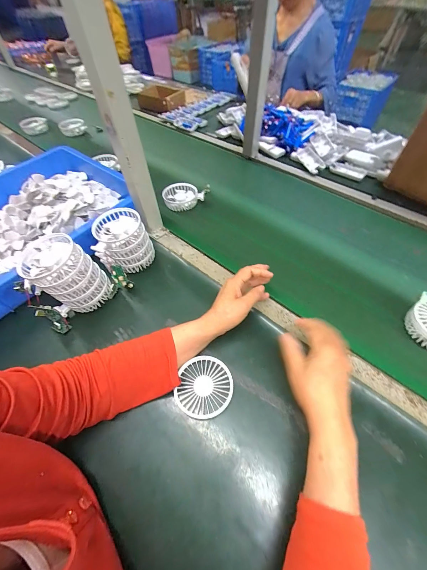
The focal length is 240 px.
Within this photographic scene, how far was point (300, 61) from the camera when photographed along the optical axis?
102.1cm

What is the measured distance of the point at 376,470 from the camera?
30.9 centimetres

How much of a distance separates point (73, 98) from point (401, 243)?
61.62 inches

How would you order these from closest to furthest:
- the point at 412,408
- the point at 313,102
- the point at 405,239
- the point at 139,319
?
1. the point at 412,408
2. the point at 139,319
3. the point at 405,239
4. the point at 313,102

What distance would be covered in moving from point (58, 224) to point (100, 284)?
17.5 centimetres

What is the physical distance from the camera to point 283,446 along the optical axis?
325mm

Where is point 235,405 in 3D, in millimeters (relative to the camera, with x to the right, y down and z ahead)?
(33, 181, 362)

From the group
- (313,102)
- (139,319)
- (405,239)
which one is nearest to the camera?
(139,319)

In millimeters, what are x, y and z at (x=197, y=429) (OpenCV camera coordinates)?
(-23, 209, 346)

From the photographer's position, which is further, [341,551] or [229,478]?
[229,478]

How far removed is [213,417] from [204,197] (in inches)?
21.05

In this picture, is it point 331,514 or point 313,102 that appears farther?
point 313,102

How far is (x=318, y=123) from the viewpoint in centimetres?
77.7

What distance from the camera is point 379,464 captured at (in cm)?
31.1

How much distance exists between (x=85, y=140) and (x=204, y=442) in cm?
117.9

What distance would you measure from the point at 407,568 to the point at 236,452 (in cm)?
20.9

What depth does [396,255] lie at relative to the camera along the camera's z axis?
20.79 inches

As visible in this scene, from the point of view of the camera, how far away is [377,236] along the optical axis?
22.15 inches

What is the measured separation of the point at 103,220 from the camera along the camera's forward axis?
492 millimetres

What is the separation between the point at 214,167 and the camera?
80.6 centimetres

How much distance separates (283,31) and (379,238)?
1.11 m

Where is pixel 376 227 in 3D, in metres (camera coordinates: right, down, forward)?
(0.394, -0.140, 0.580)

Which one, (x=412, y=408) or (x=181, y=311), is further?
(x=181, y=311)
